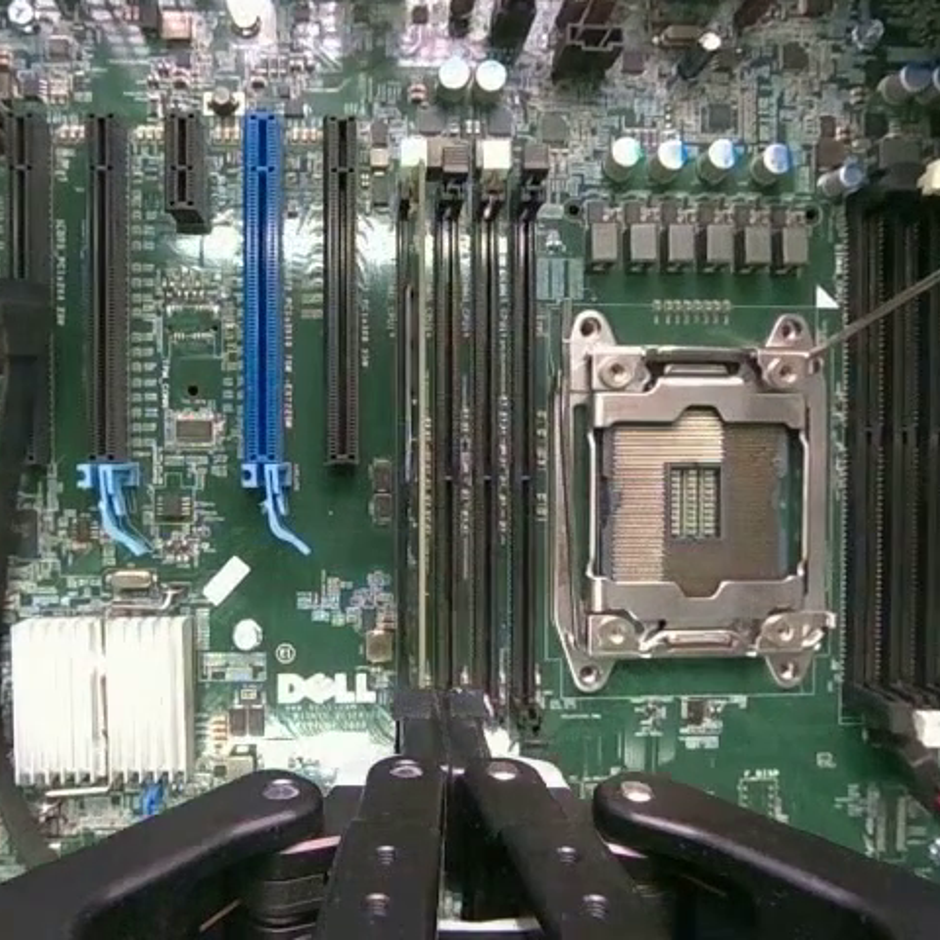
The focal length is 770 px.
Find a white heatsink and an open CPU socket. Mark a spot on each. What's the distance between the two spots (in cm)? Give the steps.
White heatsink: at (98, 696), depth ~ 20.0 cm
Open CPU socket: at (694, 492), depth ~ 21.1 cm
Gap in the image plane ~ 16.8 cm
Depth gap = 21.1 - 20.0 = 1.1 cm
Distance = sqrt(gap in the image plane**2 + depth gap**2) = sqrt(16.8**2 + 1.1**2) = 16.8 cm
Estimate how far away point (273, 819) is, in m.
0.093
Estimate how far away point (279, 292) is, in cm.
20.5
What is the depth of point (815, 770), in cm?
21.6
